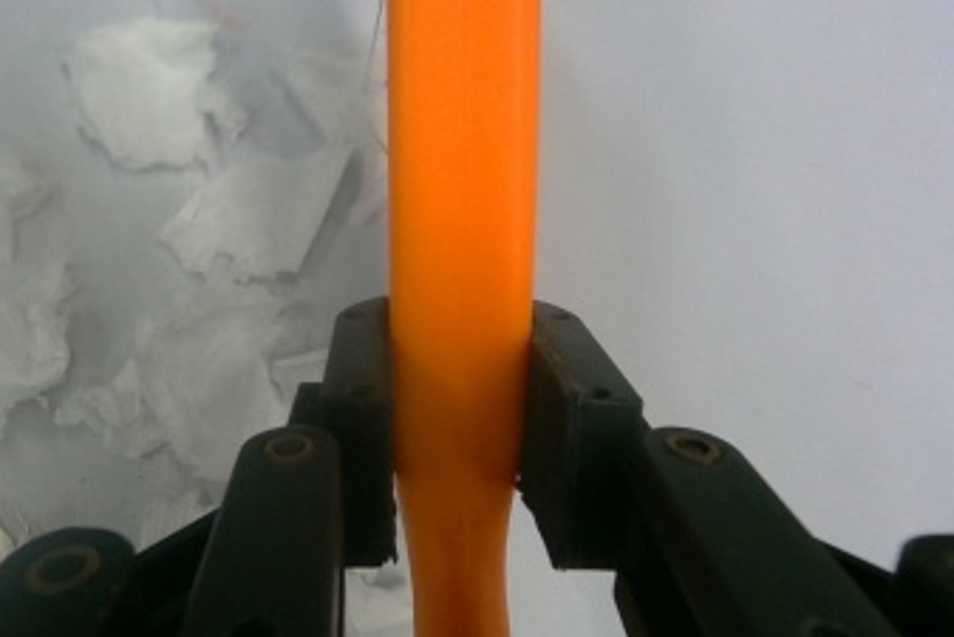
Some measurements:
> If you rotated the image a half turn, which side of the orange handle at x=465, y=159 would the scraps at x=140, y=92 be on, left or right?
right
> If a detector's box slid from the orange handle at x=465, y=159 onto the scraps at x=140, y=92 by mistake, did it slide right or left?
left
